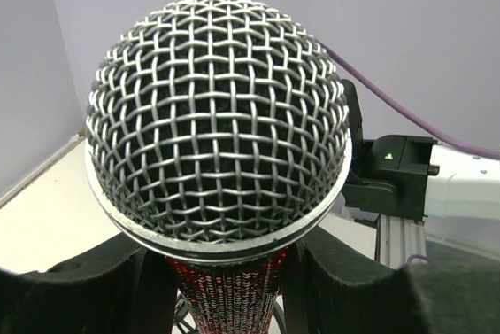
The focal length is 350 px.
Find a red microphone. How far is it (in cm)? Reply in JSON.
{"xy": [218, 156], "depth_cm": 6.2}
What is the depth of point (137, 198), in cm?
6.7
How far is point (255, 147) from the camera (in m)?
0.062
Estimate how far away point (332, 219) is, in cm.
73.0
